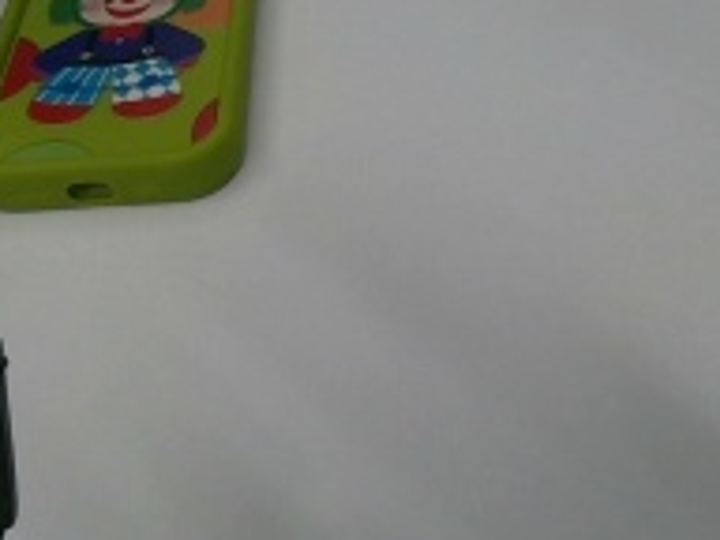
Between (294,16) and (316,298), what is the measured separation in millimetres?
104

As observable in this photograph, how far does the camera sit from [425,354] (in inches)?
6.94

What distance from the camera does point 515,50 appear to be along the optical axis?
23.2 centimetres

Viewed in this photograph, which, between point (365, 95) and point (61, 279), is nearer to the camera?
point (61, 279)

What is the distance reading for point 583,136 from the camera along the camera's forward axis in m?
0.211

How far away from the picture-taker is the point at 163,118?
0.210 m

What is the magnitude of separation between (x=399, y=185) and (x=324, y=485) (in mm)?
80

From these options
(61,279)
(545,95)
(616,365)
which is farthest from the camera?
(545,95)

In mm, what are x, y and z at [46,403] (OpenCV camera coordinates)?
(-69, 30, 176)

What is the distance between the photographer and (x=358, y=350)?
178 millimetres

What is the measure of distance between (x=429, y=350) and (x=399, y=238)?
0.104ft

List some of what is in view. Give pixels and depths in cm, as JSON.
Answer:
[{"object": "case", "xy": [114, 31], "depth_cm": 23.4}]

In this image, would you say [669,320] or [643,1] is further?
[643,1]

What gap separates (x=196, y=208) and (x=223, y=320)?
0.036 metres

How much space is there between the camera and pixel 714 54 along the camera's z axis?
225mm

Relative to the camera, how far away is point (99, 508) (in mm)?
161

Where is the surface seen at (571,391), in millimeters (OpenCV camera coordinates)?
(43, 25, 169)

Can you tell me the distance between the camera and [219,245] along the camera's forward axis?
0.199 m
